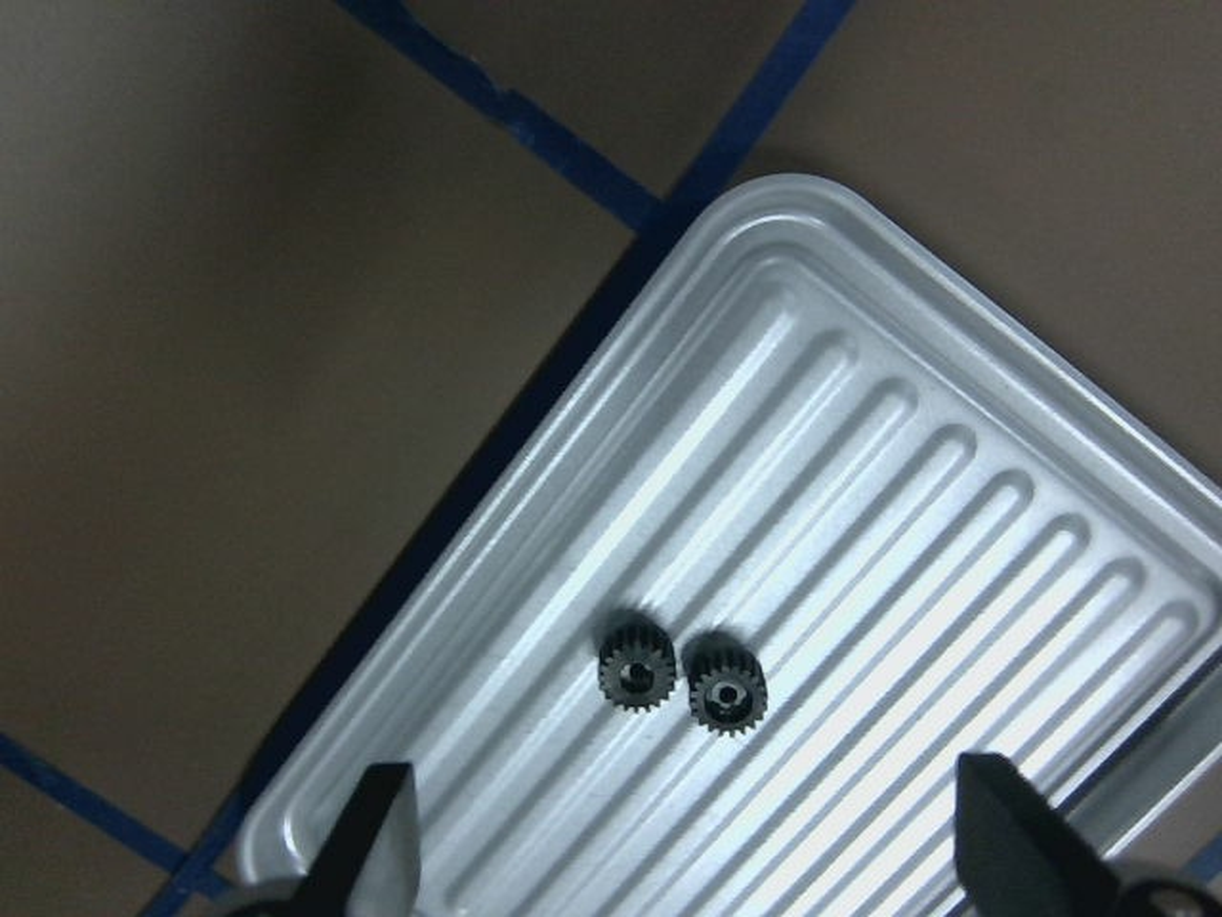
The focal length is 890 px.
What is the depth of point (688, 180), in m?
0.222
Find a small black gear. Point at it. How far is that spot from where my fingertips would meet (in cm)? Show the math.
Where the fingertips would meet: at (680, 778), depth ≈ 16.0 cm
Small black gear: at (638, 654), depth ≈ 23.7 cm
Ahead = object depth - fingertip depth = 23.7 - 16.0 = 7.7 cm
Right of the fingertips ≈ -0.5 cm
Down from the fingertips ≈ -0.5 cm
Total distance = √(ahead² + right² + down²) = √(7.7² + (-0.5)² + (-0.5)²) = 7.7 cm
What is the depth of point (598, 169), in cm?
22.3
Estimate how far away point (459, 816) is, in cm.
26.6
